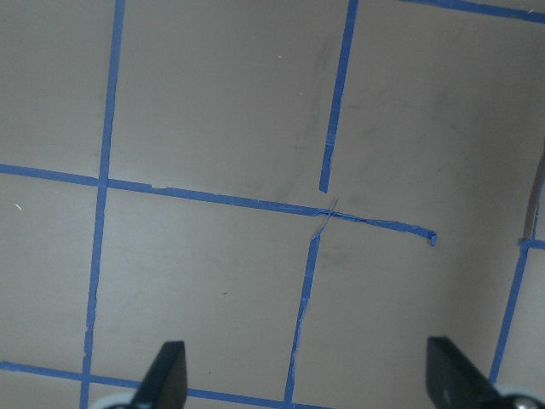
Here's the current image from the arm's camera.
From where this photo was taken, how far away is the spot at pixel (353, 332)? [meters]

Approx. 0.462 m

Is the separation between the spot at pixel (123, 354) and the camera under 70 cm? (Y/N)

Y

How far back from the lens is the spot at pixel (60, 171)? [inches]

Approx. 17.3 in

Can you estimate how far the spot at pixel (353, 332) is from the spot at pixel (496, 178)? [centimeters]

Approx. 23.6 cm

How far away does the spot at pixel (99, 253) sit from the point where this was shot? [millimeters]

Approx. 452 mm

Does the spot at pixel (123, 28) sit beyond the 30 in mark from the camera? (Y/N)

N

